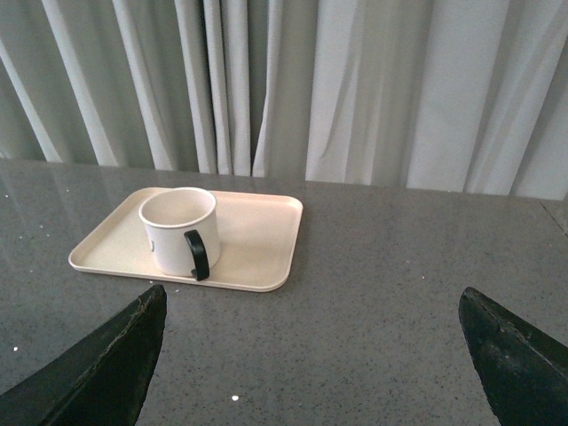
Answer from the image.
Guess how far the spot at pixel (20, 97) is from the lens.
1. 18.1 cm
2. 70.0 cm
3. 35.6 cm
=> 2
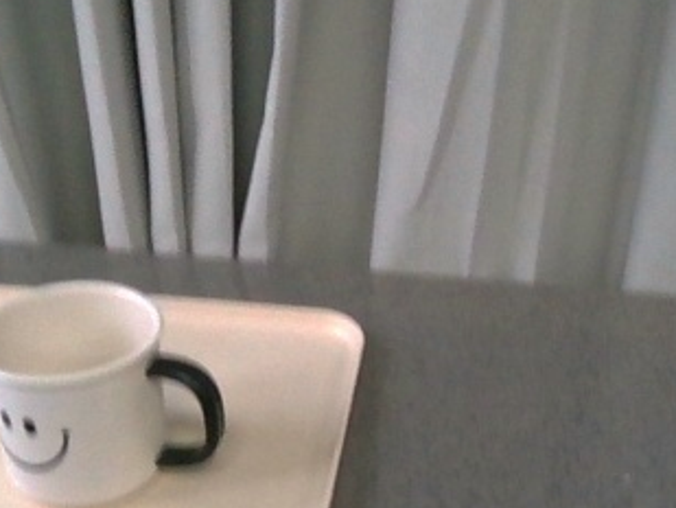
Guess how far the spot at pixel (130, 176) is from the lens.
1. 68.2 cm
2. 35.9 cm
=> 1
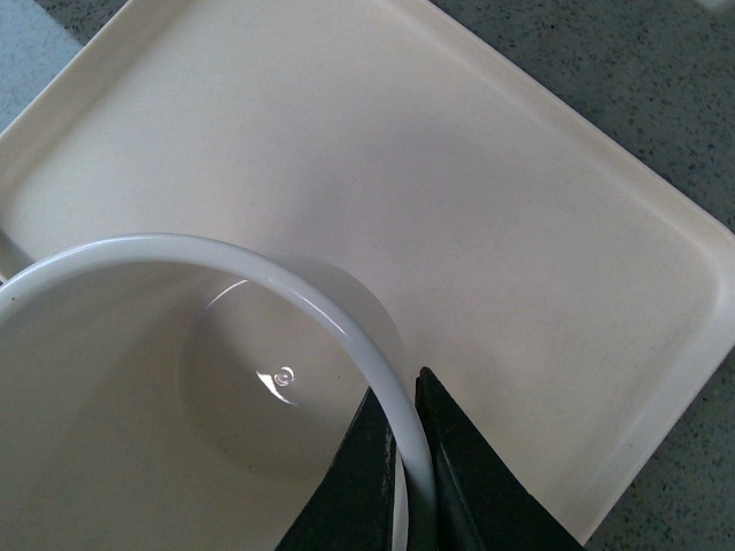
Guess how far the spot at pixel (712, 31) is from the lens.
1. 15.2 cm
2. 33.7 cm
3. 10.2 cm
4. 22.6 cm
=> 4
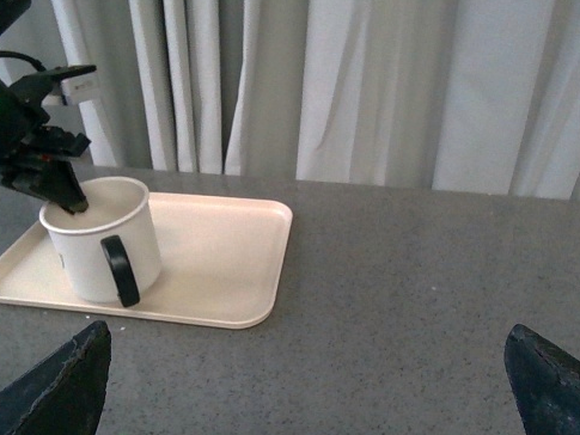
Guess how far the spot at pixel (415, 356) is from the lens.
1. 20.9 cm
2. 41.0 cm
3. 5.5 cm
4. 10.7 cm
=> 2
